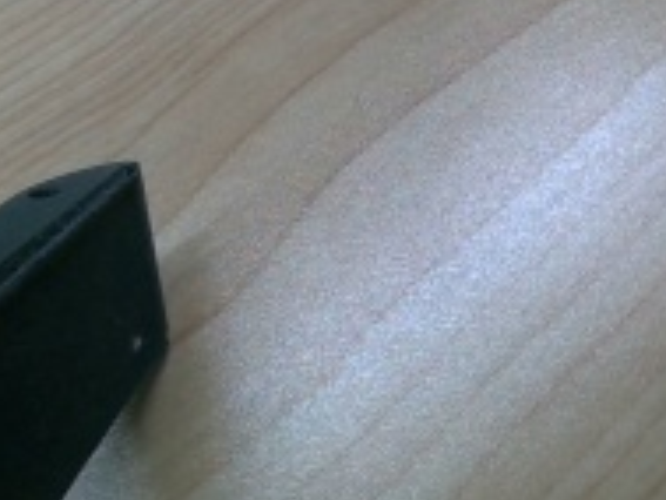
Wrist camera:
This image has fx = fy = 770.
- Quick one: depth of the spot at (519, 463)? Tell me briefly.
- Depth: 9.0 centimeters.
- Distance of the spot at (424, 135) from camera < 30 centimeters?
- Yes
- In this picture, how far from the camera is the spot at (364, 153)? Tell me briefly.
- Depth: 10.7 centimeters.
- Measure the spot at (19, 177) to the spot at (364, 153), straight line. Tell me briefly.
- Just about 4.7 centimeters.
- Has the spot at (600, 378) got more than 5 centimeters of space between it and the camera?
- Yes
